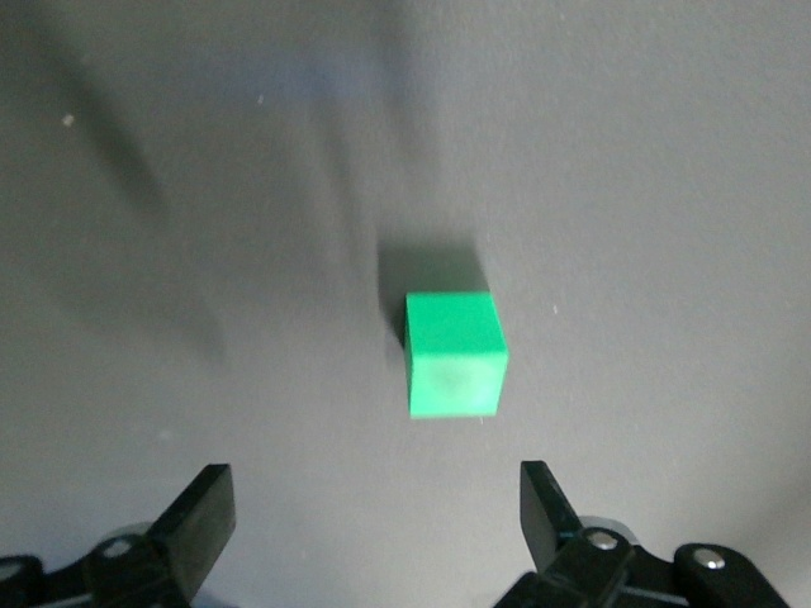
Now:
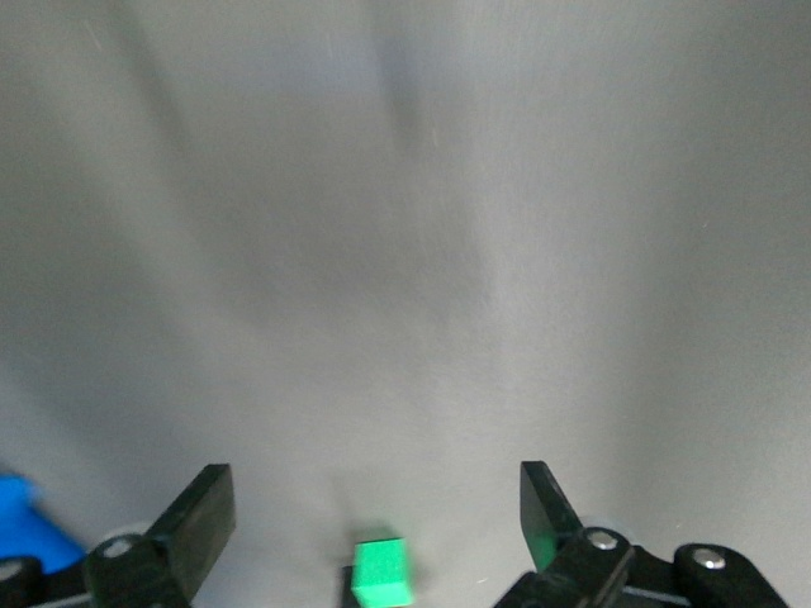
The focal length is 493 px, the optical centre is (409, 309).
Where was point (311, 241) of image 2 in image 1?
hidden
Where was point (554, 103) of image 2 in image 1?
[760, 451]
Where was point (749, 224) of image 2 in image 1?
out of view
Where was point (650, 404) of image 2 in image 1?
hidden
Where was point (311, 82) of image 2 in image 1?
[613, 441]
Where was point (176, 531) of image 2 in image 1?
on the gripper
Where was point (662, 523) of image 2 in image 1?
out of view
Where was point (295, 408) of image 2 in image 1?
[483, 577]
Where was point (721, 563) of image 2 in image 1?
on the gripper
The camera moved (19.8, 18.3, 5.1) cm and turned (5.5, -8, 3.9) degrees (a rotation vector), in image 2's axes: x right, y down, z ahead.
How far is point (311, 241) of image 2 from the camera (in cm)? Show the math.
In image 1: hidden, so can't triangulate
Estimated depth ≈ 23.9 cm
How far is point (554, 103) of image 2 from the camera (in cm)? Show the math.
In image 1: (760, 451)
Lens distortion: small
Without the rotation = (760, 451) rotated by (-5.5, 8, -3.9) degrees = (904, 495)
Disparity in y = 495 - 103 = 392 px
Pixels from centre = 495 - 309 = 186 px
Depth = (focal length · move down - pixels from centre · move ahead) / disparity = (493 · 18.3 - 186 · 5.1) / 392 = (9021.9 - 948.6) / 392 = 8073.3 / 392 = 20.6 cm
